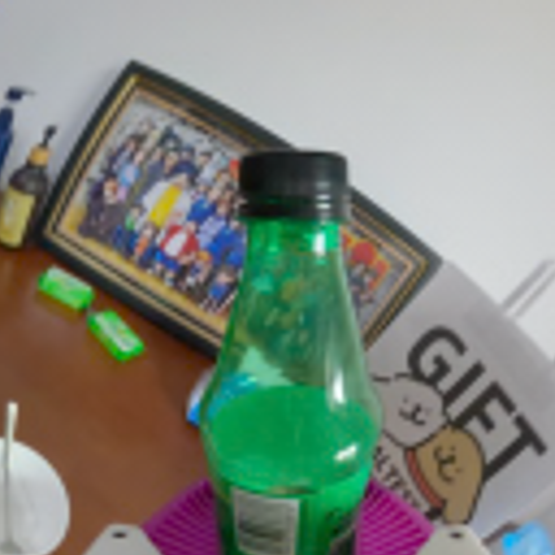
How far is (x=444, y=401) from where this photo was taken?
413 mm

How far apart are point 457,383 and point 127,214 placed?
54.1cm

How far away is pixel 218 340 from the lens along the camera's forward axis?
61.1 centimetres

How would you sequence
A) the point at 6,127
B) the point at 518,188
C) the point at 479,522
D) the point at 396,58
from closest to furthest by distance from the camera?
1. the point at 479,522
2. the point at 6,127
3. the point at 396,58
4. the point at 518,188

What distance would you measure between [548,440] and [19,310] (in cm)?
67.4

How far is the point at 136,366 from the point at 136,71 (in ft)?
1.516

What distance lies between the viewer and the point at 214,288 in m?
0.602

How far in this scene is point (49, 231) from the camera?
1.848 ft

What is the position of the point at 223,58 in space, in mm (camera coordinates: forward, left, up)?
(559, 93, 374)

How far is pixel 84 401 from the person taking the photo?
38.8 centimetres

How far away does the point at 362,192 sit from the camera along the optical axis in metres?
0.564

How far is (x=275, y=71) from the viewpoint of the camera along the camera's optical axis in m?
0.564

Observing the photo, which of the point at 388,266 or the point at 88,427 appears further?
the point at 388,266

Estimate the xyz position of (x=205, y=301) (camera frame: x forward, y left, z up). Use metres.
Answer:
(0.606, 0.116, -0.037)

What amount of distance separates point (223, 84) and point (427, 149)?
0.357 m

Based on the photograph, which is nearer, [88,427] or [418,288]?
[88,427]

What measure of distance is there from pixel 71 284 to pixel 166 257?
6.27 inches

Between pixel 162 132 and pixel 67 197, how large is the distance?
0.630ft

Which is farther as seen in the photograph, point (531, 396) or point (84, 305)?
point (84, 305)

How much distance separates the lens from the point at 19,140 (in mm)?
601

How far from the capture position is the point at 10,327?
15.72 inches

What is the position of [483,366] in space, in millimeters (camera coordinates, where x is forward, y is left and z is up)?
(391, -243, -98)

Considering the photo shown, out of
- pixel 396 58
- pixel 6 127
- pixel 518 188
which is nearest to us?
pixel 6 127
